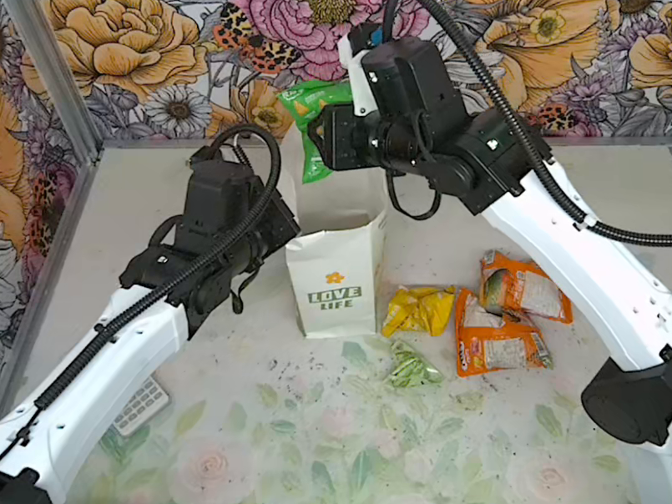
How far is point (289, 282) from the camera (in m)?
0.846
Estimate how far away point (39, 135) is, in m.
1.106
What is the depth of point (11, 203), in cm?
101.3
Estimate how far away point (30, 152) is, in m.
1.071
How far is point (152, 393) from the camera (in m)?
0.902
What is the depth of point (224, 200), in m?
0.609
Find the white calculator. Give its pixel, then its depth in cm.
(152, 397), 89.6 cm
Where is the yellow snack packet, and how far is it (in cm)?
(411, 309), 89.5 cm
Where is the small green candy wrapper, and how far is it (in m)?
(407, 368), 0.893 m
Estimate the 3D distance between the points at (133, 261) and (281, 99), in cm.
23.9
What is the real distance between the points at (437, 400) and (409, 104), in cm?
52.3
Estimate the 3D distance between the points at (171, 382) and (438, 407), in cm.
38.8
